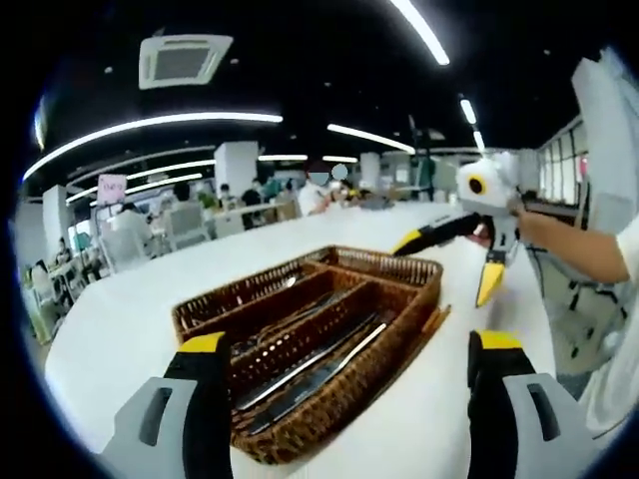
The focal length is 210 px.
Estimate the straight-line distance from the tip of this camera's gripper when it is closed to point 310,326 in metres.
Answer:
0.11

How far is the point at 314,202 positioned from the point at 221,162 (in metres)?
3.09

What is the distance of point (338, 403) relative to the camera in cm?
13.3

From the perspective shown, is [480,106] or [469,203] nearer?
[469,203]

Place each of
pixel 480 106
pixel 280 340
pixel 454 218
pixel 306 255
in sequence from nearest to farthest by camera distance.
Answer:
pixel 280 340
pixel 454 218
pixel 306 255
pixel 480 106

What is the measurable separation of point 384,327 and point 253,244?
64.3 cm

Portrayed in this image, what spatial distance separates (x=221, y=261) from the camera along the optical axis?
1.896ft

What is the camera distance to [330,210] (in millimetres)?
1721

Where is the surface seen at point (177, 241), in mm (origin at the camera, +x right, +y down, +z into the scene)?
(-1692, -41, 1731)

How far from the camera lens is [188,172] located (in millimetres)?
3767

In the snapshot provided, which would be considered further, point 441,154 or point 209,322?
point 441,154

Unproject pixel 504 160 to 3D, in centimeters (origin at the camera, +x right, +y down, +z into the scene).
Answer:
(20.8, -10.8, 18.9)

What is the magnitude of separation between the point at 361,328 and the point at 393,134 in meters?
5.08

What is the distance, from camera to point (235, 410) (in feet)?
0.43

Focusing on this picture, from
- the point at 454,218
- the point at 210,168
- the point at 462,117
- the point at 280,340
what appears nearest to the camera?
the point at 280,340

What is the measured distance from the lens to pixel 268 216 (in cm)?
332.0

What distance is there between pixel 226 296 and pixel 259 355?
167mm

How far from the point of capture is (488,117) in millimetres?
3042

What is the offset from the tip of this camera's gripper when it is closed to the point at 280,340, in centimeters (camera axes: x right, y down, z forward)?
(-5.6, 4.4, 6.6)

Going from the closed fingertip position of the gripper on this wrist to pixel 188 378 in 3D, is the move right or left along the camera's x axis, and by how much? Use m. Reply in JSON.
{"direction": "left", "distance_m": 0.058}

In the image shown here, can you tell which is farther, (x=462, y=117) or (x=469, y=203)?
(x=462, y=117)

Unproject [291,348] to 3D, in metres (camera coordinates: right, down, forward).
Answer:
(-0.051, 0.108, 0.199)

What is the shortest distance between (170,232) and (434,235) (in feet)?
7.75

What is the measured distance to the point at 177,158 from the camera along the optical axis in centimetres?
344.2

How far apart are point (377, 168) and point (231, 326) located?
216.15 inches

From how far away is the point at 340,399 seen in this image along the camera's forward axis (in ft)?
0.44

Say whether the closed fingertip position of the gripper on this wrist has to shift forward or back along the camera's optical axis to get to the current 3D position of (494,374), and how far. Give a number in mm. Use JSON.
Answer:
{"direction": "back", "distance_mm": 72}
